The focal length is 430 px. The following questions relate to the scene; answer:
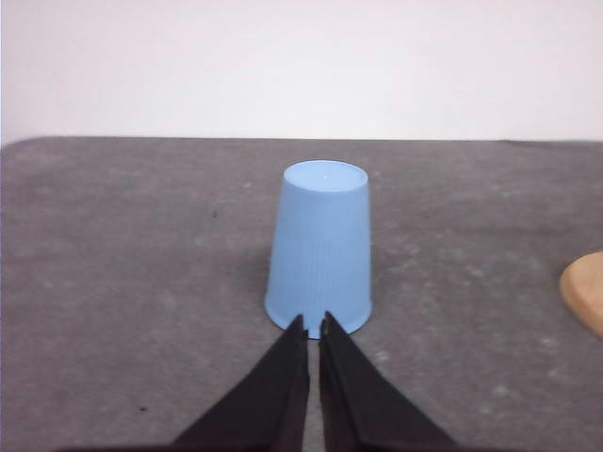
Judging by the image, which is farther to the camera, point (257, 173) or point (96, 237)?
point (257, 173)

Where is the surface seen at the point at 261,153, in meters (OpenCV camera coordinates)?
(-0.080, -0.109, 0.655)

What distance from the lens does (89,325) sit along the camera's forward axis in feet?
1.018

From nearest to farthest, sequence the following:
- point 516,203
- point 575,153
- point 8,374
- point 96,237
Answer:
point 8,374 → point 96,237 → point 516,203 → point 575,153

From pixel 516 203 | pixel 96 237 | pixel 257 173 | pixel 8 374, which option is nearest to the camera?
pixel 8 374

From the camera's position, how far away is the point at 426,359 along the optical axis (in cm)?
29.1

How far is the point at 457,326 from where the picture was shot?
0.321 m

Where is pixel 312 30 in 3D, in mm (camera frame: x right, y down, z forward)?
(-2, -295, 650)

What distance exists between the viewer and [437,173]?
1.971ft

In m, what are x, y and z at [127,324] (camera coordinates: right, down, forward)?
(-0.135, 0.072, 0.313)

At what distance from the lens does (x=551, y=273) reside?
38.7 centimetres

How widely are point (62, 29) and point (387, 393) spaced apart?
2.437 ft

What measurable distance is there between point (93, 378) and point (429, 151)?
570mm

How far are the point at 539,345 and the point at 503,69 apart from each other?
52.9 cm

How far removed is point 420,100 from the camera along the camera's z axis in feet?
2.320

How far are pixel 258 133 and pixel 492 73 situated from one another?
0.391 metres

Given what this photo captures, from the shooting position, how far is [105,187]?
525 millimetres

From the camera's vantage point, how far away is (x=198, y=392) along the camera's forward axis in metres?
0.261

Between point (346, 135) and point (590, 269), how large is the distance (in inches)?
17.45

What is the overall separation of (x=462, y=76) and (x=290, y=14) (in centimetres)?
28.8

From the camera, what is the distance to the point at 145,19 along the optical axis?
632 millimetres

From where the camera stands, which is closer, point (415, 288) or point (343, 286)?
point (343, 286)

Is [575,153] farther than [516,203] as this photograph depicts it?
Yes
